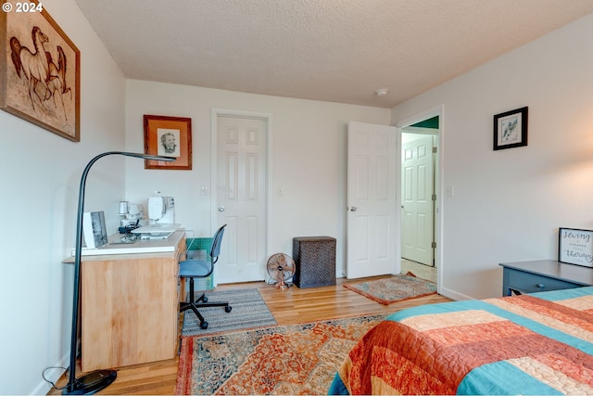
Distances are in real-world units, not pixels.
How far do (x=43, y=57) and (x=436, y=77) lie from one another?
3187mm

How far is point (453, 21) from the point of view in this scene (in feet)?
6.47

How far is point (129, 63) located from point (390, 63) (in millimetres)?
2492

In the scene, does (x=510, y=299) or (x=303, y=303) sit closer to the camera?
(x=510, y=299)

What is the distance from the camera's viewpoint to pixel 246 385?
1.57 m

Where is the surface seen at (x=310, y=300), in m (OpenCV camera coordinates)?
(0.15, 1.07, 2.92)

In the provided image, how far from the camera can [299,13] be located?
6.23 ft

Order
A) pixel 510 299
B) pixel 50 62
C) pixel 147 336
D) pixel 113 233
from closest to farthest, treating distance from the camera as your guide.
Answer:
pixel 510 299
pixel 50 62
pixel 147 336
pixel 113 233

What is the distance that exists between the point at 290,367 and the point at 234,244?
6.32 ft

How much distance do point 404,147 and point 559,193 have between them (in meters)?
2.97

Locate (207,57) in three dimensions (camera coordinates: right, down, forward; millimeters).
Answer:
(-812, -1279, 2514)

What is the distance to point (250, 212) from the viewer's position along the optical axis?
3.52 metres

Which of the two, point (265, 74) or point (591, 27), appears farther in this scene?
point (265, 74)

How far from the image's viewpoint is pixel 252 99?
3.42 metres

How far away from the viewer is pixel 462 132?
2807mm

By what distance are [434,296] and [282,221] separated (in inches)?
76.2

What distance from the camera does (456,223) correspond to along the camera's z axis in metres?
2.88

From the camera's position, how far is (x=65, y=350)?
1.71 meters

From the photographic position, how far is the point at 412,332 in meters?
0.92

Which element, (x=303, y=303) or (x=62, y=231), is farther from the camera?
(x=303, y=303)

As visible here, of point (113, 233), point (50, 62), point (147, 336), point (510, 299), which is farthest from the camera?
point (113, 233)

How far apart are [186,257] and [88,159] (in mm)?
1464

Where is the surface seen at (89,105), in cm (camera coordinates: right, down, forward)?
(-153, -69, 205)
